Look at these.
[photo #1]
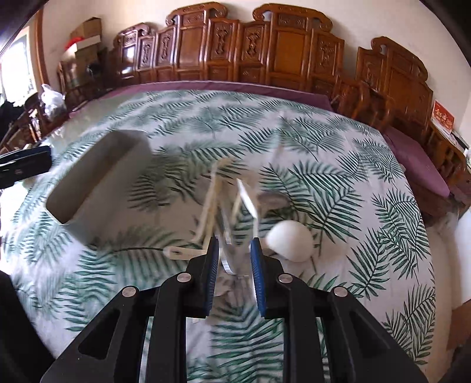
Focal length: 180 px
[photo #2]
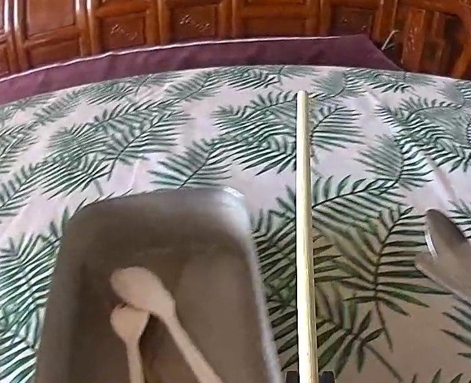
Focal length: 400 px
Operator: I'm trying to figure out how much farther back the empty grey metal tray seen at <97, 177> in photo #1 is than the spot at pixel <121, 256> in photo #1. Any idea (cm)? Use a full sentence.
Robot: Seen from the camera, the empty grey metal tray seen at <97, 177> in photo #1 lies further off than the spot at pixel <121, 256> in photo #1 by about 8.9 centimeters.
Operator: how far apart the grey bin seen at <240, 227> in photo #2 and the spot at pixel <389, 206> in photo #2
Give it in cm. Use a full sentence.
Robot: The actual distance between the grey bin seen at <240, 227> in photo #2 and the spot at pixel <389, 206> in photo #2 is close to 15.0 centimeters.
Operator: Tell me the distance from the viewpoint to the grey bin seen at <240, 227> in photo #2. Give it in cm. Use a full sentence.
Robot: In camera coordinates, the grey bin seen at <240, 227> in photo #2 has a depth of 26.7 centimeters.
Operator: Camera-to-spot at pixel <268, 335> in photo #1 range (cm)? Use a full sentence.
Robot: The spot at pixel <268, 335> in photo #1 sits 13.9 centimeters from the camera.
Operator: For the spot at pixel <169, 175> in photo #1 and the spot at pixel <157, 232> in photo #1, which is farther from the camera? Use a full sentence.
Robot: Looking at the spot at pixel <169, 175> in photo #1 and the spot at pixel <157, 232> in photo #1, the one further back is the spot at pixel <169, 175> in photo #1.
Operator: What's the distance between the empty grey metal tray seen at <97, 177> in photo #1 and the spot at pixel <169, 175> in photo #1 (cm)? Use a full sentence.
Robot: The distance from the empty grey metal tray seen at <97, 177> in photo #1 to the spot at pixel <169, 175> in photo #1 is 16.2 centimeters.
